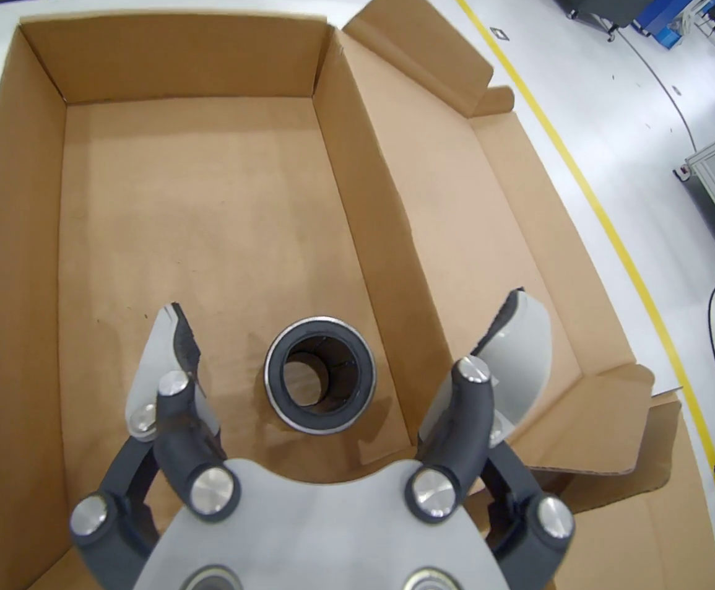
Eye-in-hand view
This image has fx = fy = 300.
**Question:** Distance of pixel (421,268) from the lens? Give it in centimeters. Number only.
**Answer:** 17.0

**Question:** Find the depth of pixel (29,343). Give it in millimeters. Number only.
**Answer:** 135

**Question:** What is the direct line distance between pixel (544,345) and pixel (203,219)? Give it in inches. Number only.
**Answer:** 8.5

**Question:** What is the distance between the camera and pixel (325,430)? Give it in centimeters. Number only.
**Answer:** 12.5

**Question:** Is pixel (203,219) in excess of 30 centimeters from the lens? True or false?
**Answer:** False.

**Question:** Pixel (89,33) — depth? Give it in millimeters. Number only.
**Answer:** 164

